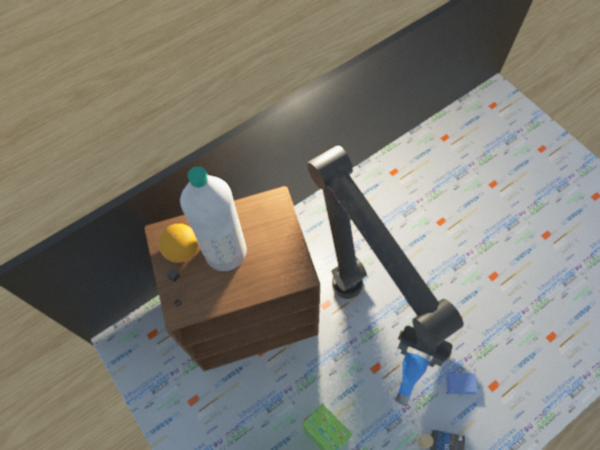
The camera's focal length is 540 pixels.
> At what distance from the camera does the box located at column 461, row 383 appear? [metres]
1.37 m.
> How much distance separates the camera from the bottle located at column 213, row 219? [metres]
0.91 m.
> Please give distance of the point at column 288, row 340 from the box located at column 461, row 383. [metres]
0.46 m.
